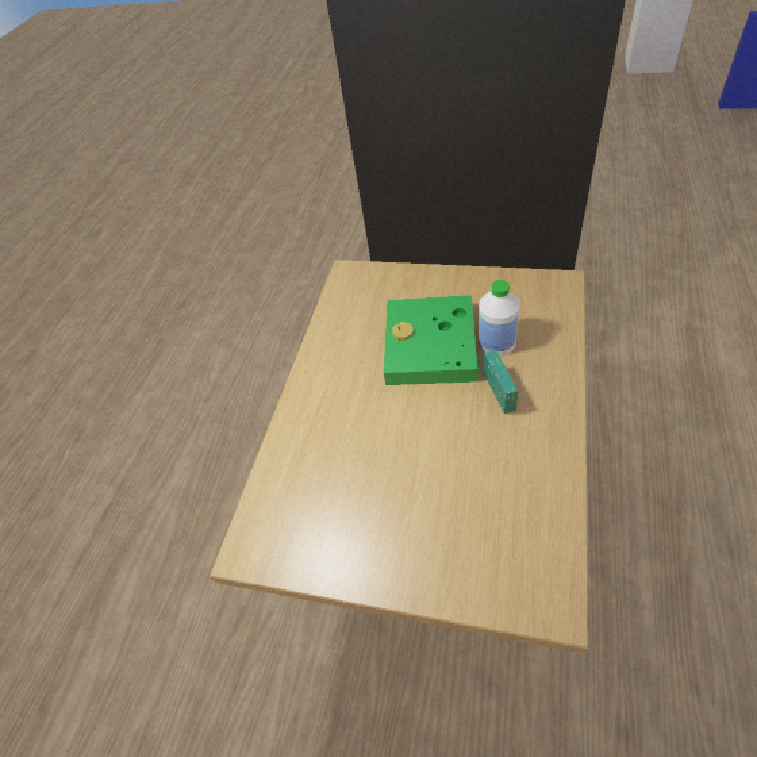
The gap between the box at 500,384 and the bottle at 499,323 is 0.032 m.
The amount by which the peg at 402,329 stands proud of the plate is 0.009 m.
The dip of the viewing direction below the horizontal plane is 51 deg.
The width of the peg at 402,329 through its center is 0.039 m.
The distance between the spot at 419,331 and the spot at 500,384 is 0.201 m.
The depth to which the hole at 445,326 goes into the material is 0.017 m.
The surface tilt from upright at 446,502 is 90 deg.
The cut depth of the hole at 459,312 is 0.013 m.
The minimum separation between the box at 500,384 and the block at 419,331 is 0.013 m.
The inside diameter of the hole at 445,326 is 0.026 m.
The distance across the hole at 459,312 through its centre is 0.027 m.
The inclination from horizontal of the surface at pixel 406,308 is 0 deg.
